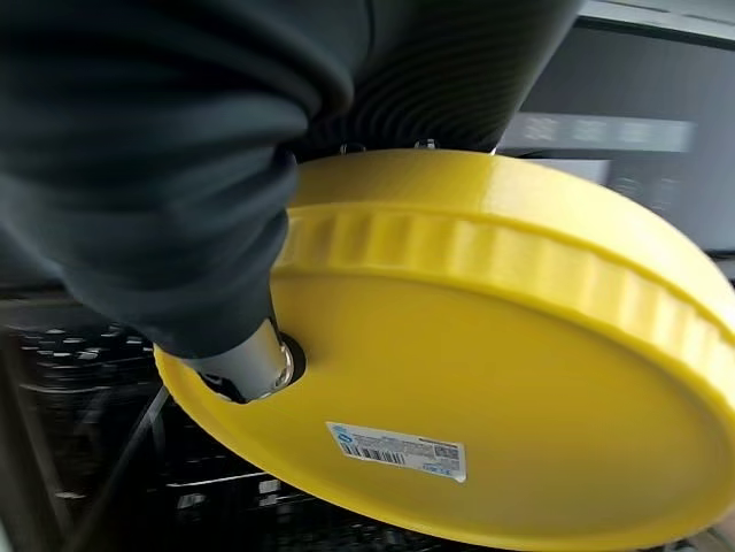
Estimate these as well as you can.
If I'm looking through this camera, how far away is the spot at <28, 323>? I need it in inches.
Maybe 6.3 in.

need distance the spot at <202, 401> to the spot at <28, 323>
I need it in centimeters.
8.3 cm or so.

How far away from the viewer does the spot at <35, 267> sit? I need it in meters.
The camera is 0.151 m from the spot at <35, 267>.

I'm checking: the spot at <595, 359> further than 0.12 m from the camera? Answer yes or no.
No.

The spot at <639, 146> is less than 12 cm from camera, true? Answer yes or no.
No.

